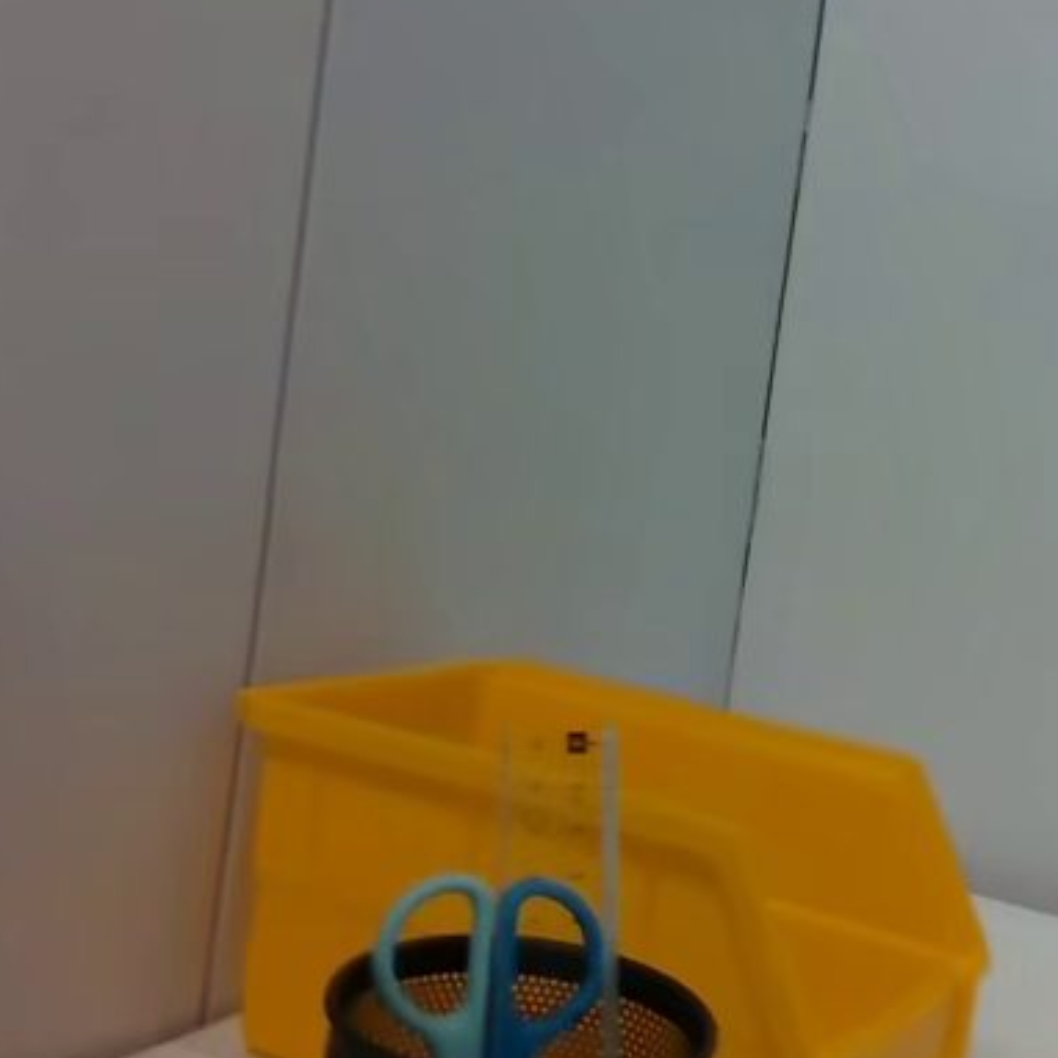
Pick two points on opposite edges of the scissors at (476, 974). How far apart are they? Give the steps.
Actual span ≈ 4.3 cm
Edge pixels: (422, 1034), (560, 883)
Span in pixels = √((560 - 422)² + (1034 - 883)²) = 205 px
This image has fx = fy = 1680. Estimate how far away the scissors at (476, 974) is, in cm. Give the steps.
Depth = focal length · actual span / span in pixels = 1680 · 4.3 / 205 = 35.2 cm
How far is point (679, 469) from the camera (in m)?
0.847
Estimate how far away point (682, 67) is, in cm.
78.8
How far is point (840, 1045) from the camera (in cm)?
46.7
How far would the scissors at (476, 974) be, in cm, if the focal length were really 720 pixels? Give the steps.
Depth = focal length · actual span / span in pixels = 720 · 4.3 / 205 = 15.1 cm
